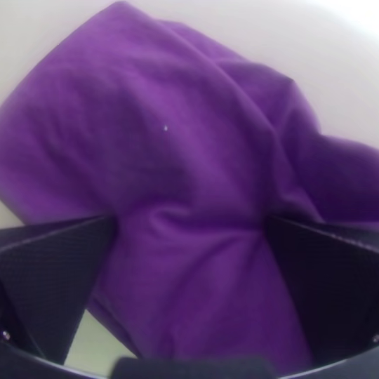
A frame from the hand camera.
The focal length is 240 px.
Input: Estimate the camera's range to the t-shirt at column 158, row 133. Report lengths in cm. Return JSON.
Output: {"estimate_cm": 10.0}
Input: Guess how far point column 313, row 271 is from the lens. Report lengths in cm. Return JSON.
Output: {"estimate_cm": 6.9}
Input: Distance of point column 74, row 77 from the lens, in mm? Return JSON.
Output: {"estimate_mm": 101}
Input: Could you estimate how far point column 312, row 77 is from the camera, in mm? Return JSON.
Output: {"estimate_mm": 112}
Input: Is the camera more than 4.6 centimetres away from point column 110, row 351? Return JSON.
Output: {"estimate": true}
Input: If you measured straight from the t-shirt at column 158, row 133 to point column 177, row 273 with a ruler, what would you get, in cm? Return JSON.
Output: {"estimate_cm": 6.1}
